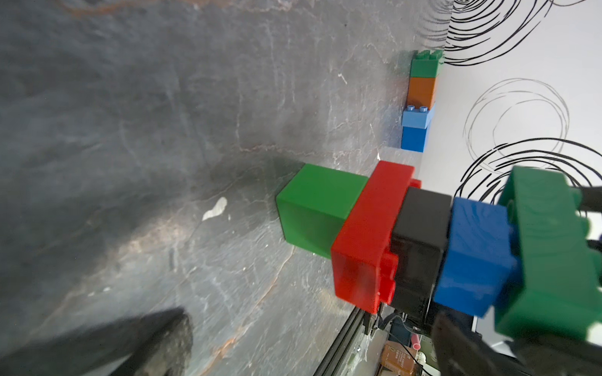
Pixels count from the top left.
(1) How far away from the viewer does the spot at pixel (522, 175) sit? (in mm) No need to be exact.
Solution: 111
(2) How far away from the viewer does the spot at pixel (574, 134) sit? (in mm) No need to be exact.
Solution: 520
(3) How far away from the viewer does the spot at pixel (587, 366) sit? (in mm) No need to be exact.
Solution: 78
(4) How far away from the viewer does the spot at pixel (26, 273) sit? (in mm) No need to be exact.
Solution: 58
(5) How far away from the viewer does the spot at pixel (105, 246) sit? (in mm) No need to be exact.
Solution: 70
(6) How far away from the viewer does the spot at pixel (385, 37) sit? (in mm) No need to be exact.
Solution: 217
